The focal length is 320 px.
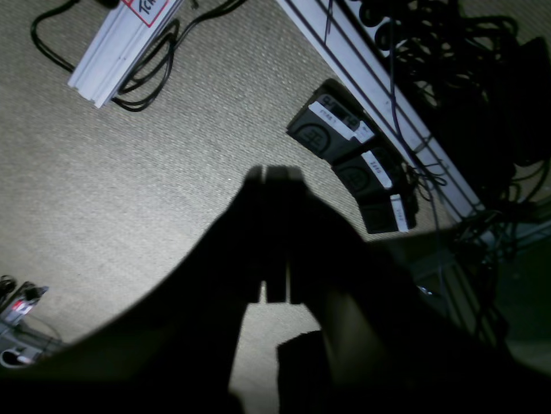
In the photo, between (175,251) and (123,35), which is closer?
(123,35)

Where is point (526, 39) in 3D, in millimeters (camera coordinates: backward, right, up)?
(-500, 410, 273)

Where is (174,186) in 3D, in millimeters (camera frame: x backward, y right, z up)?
(-793, -252, 52)

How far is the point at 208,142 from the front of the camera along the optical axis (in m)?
0.705

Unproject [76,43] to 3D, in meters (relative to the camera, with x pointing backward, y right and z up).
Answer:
(-0.620, -0.388, 0.318)

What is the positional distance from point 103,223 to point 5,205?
277mm

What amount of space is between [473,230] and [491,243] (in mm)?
83

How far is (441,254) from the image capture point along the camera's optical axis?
78.9 cm

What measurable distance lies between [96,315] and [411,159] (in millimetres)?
1245

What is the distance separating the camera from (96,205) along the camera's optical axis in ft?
2.819

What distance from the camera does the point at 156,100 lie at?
0.656m

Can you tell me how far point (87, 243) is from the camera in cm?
95.9

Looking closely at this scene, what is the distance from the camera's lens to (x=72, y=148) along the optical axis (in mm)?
751

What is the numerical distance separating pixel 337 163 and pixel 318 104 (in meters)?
0.132

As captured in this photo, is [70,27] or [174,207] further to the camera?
[174,207]

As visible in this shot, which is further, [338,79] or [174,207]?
[174,207]

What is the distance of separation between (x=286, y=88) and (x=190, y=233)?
488 millimetres

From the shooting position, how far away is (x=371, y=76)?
508 mm

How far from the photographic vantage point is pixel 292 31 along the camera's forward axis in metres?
0.548

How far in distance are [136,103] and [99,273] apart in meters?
0.654

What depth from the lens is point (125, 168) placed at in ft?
2.540
